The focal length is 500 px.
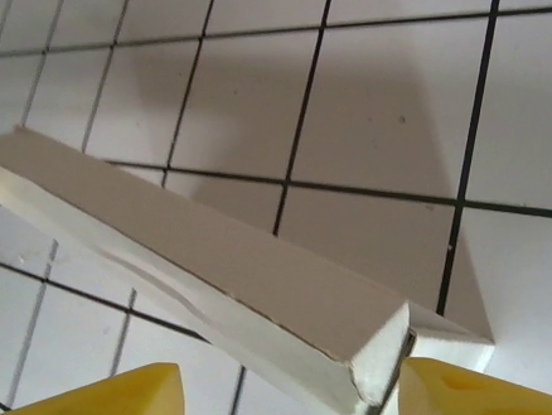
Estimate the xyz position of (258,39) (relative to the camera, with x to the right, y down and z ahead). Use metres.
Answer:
(-0.011, -0.112, 0.332)

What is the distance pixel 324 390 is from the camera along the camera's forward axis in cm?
11.2

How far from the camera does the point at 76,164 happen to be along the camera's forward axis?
18.8cm

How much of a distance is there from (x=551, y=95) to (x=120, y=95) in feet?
0.999

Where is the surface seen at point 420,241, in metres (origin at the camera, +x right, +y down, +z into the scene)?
(0.071, 0.017, 0.246)

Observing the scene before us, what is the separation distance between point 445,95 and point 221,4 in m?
0.187

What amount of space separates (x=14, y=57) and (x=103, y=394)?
1.699 feet

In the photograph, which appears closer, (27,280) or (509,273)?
(509,273)

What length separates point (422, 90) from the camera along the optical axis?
0.863ft

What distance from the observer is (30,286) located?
39.9 cm

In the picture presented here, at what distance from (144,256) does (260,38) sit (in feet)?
0.768

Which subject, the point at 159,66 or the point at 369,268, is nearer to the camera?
the point at 369,268

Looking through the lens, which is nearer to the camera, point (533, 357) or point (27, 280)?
point (533, 357)

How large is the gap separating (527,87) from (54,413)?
0.786 ft

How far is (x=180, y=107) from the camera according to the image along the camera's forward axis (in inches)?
14.02

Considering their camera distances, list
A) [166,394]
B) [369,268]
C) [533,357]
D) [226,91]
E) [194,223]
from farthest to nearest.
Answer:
1. [226,91]
2. [369,268]
3. [533,357]
4. [194,223]
5. [166,394]

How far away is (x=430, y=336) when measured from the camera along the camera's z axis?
130 millimetres

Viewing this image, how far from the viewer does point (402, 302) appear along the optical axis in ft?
0.366

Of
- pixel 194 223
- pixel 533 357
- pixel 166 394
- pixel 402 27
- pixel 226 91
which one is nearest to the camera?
pixel 166 394

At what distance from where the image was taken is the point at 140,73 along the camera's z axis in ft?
1.275

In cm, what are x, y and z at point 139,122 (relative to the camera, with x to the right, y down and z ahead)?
(-10.3, -6.4, 37.6)

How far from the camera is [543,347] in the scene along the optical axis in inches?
8.19

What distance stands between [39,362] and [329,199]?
25.7cm
